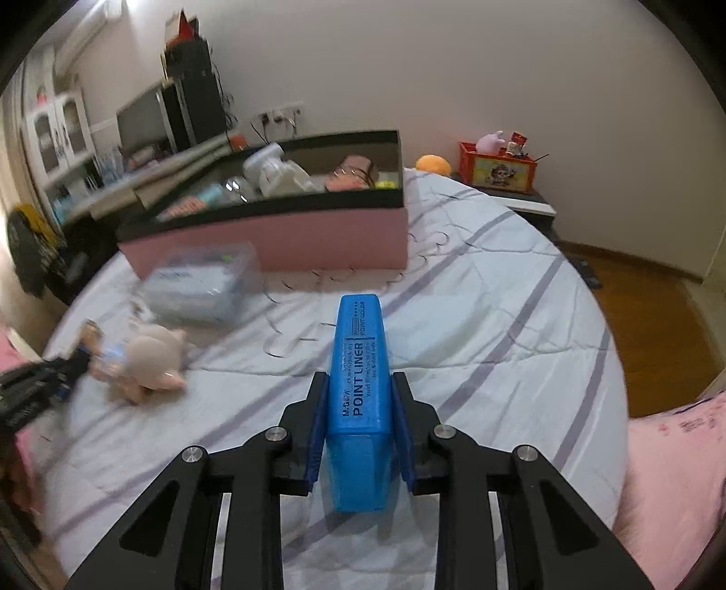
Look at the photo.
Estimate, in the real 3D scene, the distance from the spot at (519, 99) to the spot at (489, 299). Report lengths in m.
1.350 m
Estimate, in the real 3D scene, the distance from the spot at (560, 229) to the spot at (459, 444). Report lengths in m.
1.728 m
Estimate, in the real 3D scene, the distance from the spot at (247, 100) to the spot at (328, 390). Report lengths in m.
1.527 m
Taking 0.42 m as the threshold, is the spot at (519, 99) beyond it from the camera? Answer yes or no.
Yes.
